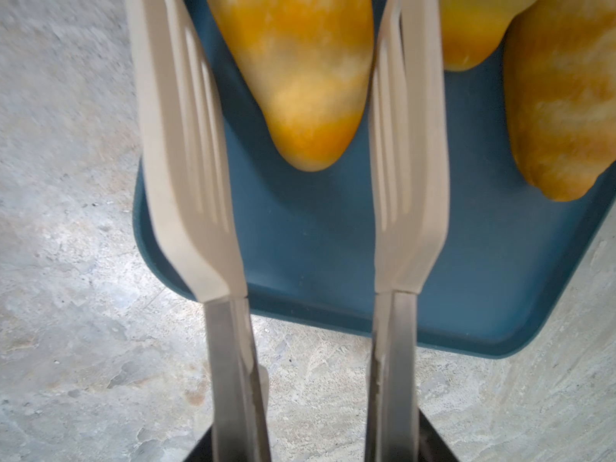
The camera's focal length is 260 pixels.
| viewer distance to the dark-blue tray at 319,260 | 14.3 cm |
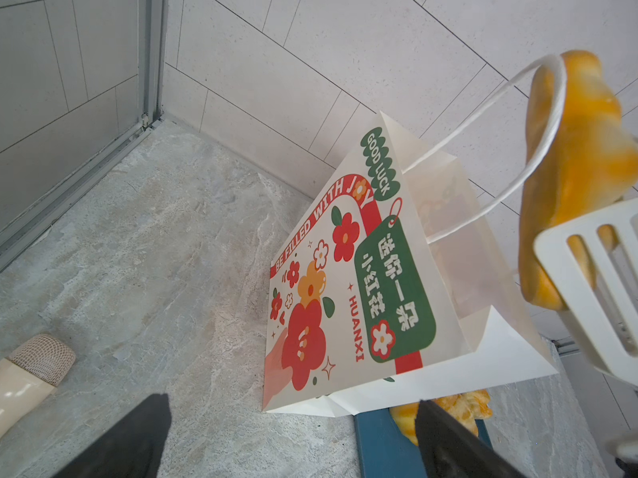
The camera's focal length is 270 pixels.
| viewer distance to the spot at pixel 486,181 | 54.8 cm |
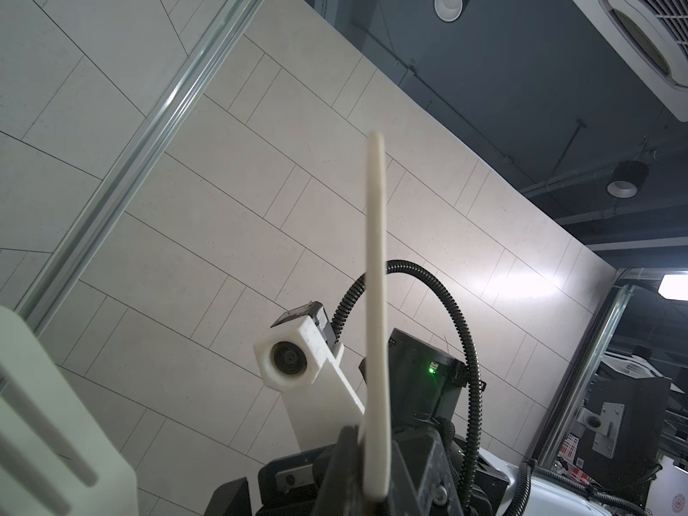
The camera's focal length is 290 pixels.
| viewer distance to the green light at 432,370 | 21.5 cm |
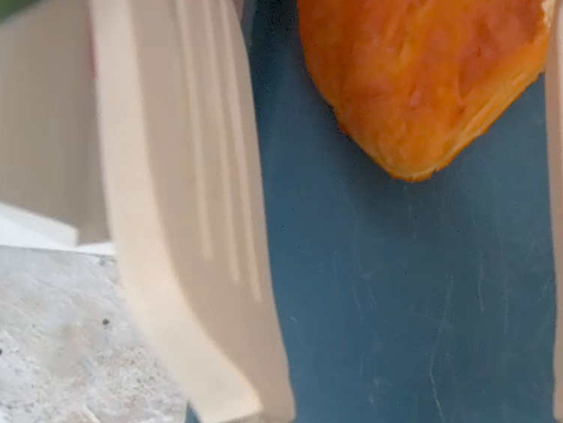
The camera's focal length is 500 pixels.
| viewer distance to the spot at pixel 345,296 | 14.6 cm |
